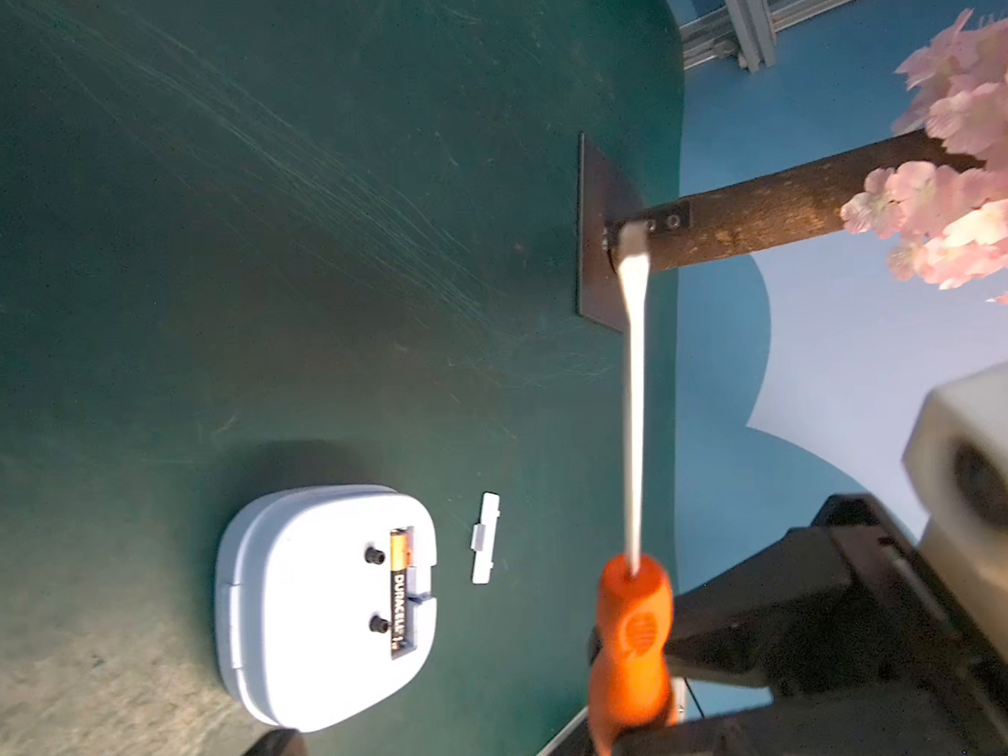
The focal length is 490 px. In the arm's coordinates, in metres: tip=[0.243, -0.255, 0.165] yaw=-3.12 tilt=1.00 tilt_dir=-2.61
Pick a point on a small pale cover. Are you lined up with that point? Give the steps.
Small pale cover: at (484, 538)
Where the gripper would land if it went straight down: (182, 581)
Error right in the picture ≈ 0.176 m
Error up in the picture ≈ -0.016 m, after correcting for the viewing angle (in raw pixels, the point is above the landing spot)
Picture right, in the arm's axes = (cos(yaw), sin(yaw)) = (cos(-3.12), sin(-3.12)) = (-1.000, -0.022)
Picture up, in the arm's axes = (-sin(yaw), cos(yaw)) = (0.022, -1.000)
Move = error right × picture right + error up × picture up = 0.176 × (-1.000, -0.022) + (-0.016) × (0.022, -1.000) = (-0.176, 0.012) m
Target = tip + move = (0.243, -0.255) + (-0.176, 0.012) = (0.067, -0.243) m
Length of the move = √((-0.176)² + 0.012²) = 0.176 m
Lined up (within 0.02 m)? 0.176 ≥ 0.02, so no
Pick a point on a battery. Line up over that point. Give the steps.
Battery: at (401, 593)
Where the gripper would land if it went straight down: (182, 581)
Error right in the picture ≈ 0.073 m
Error up in the picture ≈ -0.017 m
Picture right, in the arm's axes = (cos(yaw), sin(yaw)) = (cos(-3.12), sin(-3.12)) = (-1.000, -0.022)
Picture up, in the arm's axes = (-sin(yaw), cos(yaw)) = (0.022, -1.000)
Move = error right × picture right + error up × picture up = 0.073 × (-1.000, -0.022) + (-0.017) × (0.022, -1.000) = (-0.073, 0.015) m
Target = tip + move = (0.243, -0.255) + (-0.073, 0.015) = (0.170, -0.240) m
Length of the move = √((-0.073)² + 0.015²) = 0.075 m
Lined up to begin with (within 0.02 m)? 0.075 ≥ 0.02, so no
